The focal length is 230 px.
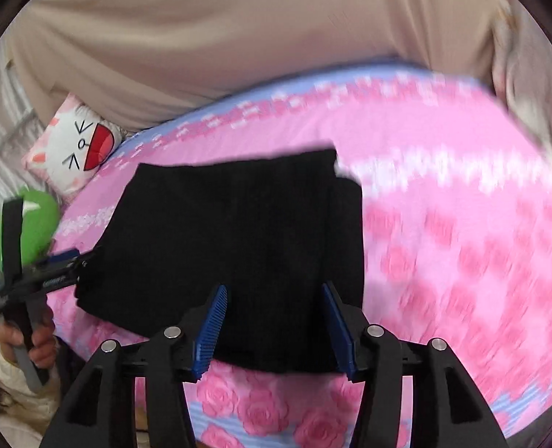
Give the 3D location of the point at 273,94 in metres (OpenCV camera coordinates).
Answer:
(-0.004, -0.320, 0.490)

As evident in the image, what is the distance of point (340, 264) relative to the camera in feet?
0.476

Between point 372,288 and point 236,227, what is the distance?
120 millimetres

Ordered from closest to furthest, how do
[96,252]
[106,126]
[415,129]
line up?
[96,252] → [415,129] → [106,126]

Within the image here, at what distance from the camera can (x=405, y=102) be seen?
0.322 metres

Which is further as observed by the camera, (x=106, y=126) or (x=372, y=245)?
(x=106, y=126)

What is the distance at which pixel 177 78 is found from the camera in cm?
47.1

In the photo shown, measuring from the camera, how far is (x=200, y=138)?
17.52 inches

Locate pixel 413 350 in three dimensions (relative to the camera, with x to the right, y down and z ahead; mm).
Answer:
(54, 49, 66)

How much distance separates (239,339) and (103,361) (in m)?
0.095

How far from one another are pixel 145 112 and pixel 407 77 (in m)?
0.777

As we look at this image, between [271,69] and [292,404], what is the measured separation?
0.598m

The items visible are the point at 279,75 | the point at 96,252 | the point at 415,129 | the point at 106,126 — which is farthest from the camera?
the point at 106,126

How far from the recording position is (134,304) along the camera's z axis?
17.4 centimetres

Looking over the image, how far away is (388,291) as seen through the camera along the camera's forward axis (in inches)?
5.89

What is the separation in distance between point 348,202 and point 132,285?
216 millimetres

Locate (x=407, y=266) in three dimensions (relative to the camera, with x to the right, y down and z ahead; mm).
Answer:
(105, 33, 156)

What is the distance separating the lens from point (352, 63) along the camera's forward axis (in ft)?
1.402

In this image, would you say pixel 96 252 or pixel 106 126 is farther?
pixel 106 126

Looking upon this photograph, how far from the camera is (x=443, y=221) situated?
16.7 centimetres

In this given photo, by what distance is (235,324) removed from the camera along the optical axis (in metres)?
0.139

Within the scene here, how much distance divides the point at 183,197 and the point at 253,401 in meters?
0.207
